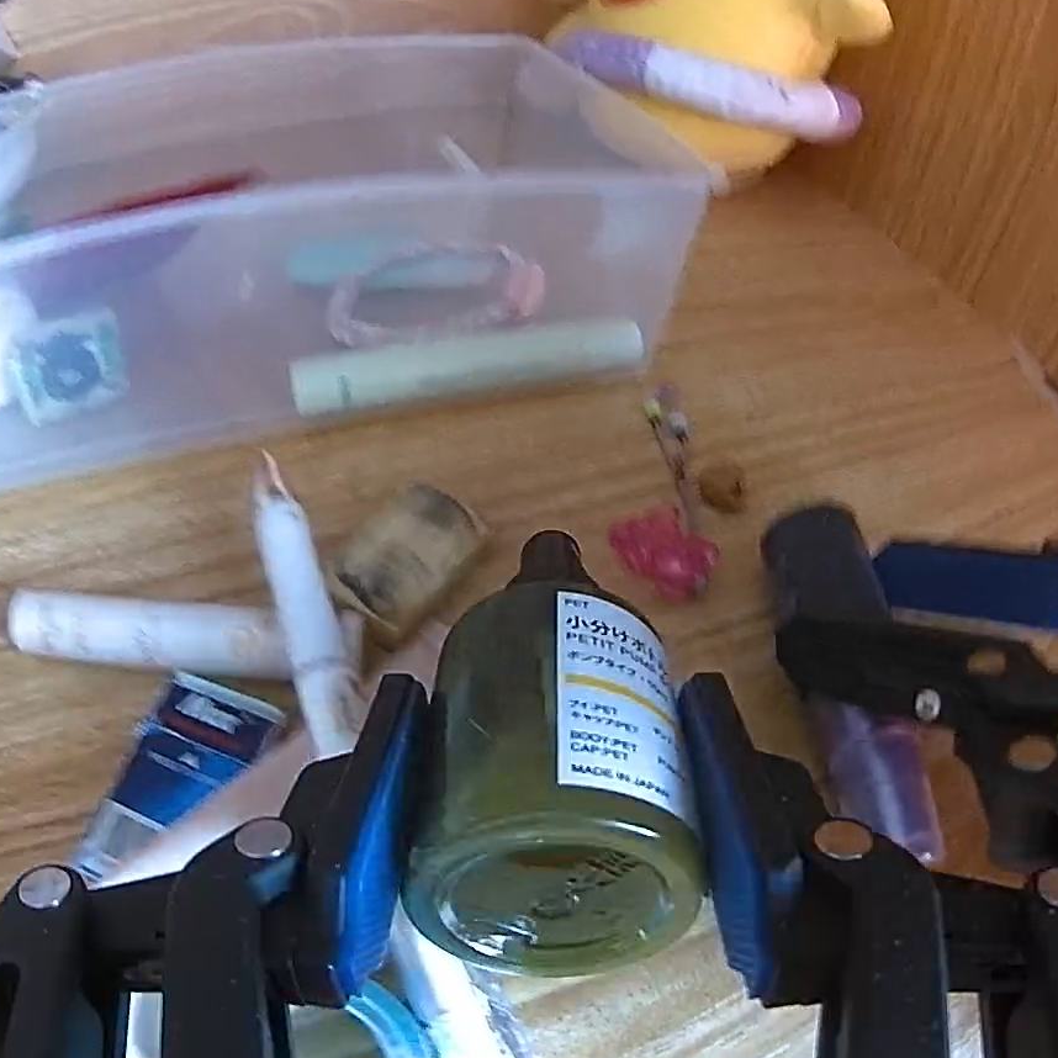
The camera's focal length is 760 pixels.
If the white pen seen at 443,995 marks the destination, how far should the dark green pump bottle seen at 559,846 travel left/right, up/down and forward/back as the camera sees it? left 1.9 centimeters / down 3.9 centimeters / forward 1.9 centimeters
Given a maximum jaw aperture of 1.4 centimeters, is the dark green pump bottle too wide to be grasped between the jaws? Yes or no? yes
